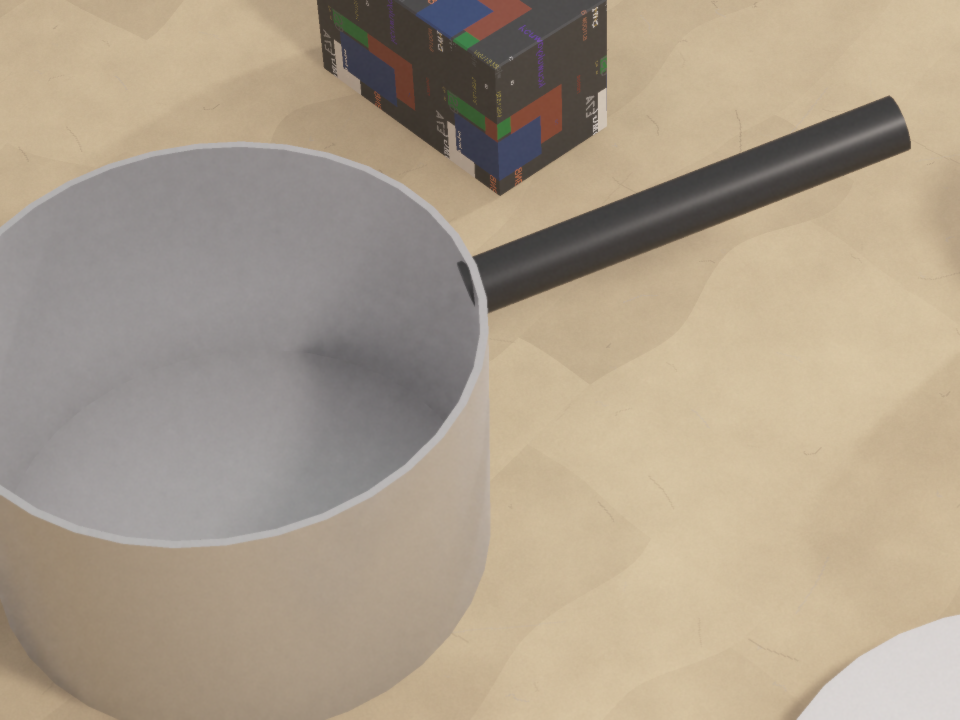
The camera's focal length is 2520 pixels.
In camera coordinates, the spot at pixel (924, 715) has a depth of 90.5 centimeters.
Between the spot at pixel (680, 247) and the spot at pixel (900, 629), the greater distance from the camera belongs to the spot at pixel (680, 247).
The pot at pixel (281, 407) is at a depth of 102.5 centimeters.
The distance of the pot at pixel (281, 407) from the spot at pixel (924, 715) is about 29.0 centimeters.
